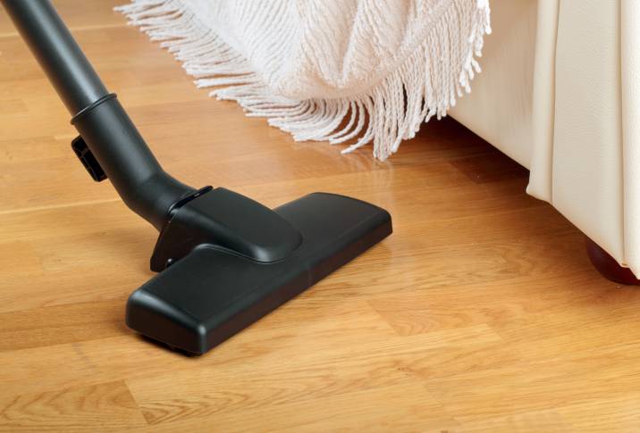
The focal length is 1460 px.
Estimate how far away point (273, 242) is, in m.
1.338
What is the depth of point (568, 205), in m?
1.360
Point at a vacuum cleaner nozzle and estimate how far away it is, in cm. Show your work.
Position in the image: (246, 278)
Edge pixels: (130, 326), (380, 208)
Size in the image = √((380 - 130)² + (326 - 208)²) = 276 px
True size ≈ 25.0 cm
Depth = focal length · true size / size in the image = 1460 · 25.0 / 276 = 132.2 cm
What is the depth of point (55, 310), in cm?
135.2
